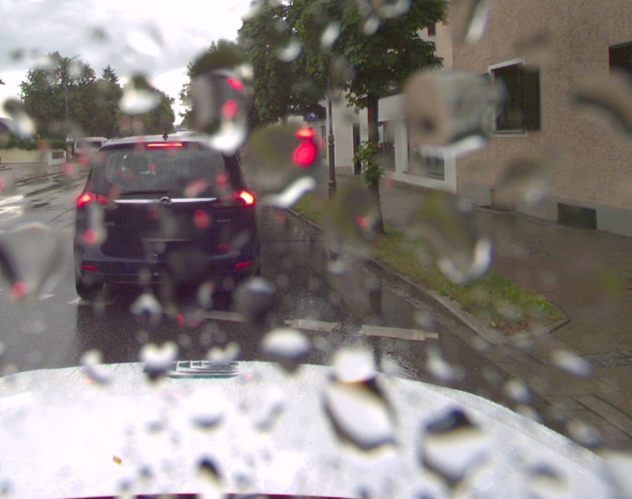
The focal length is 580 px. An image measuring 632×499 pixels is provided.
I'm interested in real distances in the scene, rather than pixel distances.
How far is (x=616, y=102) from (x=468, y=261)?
144 inches

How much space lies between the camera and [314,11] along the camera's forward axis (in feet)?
27.1

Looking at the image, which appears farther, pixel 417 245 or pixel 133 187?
pixel 417 245

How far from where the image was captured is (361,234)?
8.86 m

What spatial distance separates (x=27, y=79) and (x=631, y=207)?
55316 mm

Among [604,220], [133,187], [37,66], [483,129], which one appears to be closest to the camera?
[133,187]

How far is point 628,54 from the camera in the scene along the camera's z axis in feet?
28.3

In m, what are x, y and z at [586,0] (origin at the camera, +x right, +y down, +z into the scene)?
(3.96, -3.73, 9.35)

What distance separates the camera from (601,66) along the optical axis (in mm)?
9236

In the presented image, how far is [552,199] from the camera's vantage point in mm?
10891

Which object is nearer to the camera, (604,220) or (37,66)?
(604,220)

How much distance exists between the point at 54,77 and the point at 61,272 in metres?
55.0

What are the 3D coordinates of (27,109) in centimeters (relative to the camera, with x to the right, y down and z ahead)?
(-2824, -1303, 5112)

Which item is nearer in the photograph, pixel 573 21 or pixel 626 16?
pixel 626 16

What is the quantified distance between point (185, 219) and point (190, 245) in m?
0.23

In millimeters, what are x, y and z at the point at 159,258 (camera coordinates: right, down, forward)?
(-1377, 91, 4977)

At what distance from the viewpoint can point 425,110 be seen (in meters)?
16.1

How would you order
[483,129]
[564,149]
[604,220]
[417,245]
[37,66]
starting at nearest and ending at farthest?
[417,245] < [604,220] < [564,149] < [483,129] < [37,66]

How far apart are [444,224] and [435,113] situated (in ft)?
18.7

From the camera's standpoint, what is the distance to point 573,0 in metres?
9.65

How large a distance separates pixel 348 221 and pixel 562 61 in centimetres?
425

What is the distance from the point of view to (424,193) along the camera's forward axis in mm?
16229

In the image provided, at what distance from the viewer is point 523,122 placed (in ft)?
37.1
